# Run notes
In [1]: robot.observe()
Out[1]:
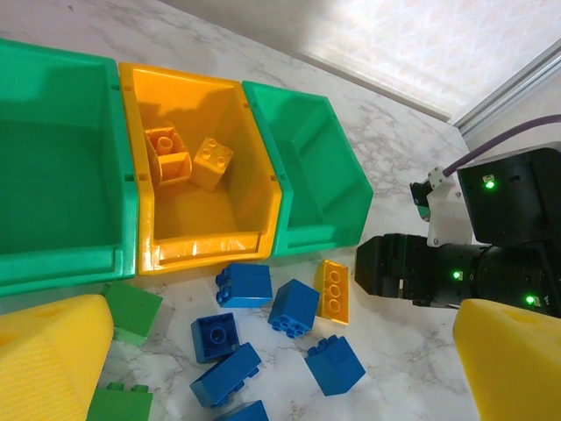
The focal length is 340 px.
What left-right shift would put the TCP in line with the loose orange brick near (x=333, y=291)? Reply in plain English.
The left/right gap between the gripper fingers and the loose orange brick near (x=333, y=291) measures 5 centimetres to the right.

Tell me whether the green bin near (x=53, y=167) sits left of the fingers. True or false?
true

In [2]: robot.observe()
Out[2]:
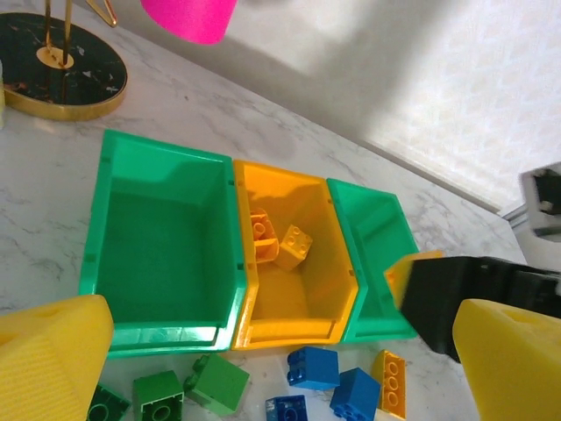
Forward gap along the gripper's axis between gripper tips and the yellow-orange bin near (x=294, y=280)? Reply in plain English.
Only counting the approach direction, the yellow-orange bin near (x=294, y=280) is forward of the fingertip plane by 24 centimetres.

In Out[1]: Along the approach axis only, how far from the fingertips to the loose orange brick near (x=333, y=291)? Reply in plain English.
Along the gripper's pointing direction, the loose orange brick near (x=333, y=291) lies ahead of the fingertips by 21 centimetres.

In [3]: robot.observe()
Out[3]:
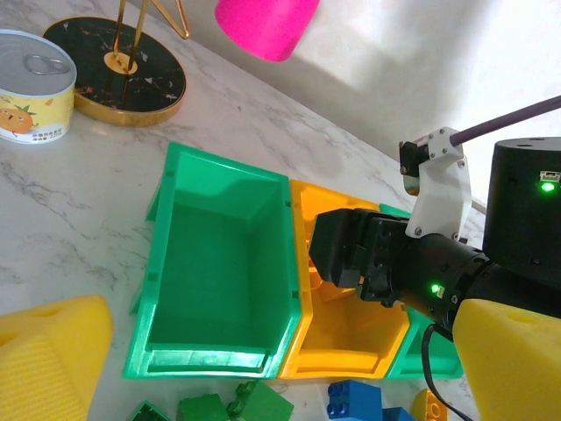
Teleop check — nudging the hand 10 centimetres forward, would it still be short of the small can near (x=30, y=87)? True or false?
true

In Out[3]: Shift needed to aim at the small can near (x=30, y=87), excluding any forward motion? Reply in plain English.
The sideways and vertical offset from the gripper's axis to the small can near (x=30, y=87) is 21 centimetres to the left and 2 centimetres up.

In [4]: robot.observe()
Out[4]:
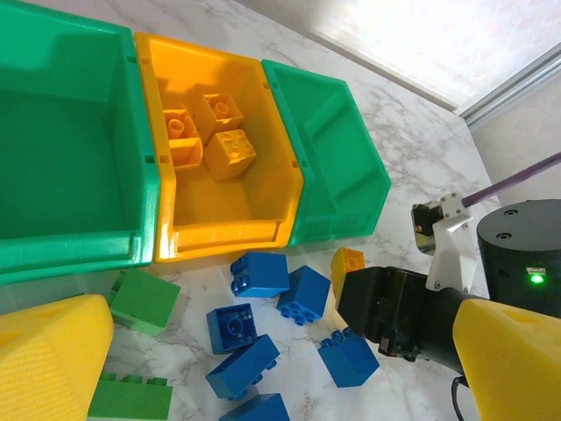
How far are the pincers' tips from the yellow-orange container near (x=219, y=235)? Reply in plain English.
The yellow-orange container near (x=219, y=235) lies roughly 19 centimetres from the fingertips.

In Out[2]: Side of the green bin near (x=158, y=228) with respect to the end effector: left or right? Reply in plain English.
To line up with the green bin near (x=158, y=228), the gripper must shift left.

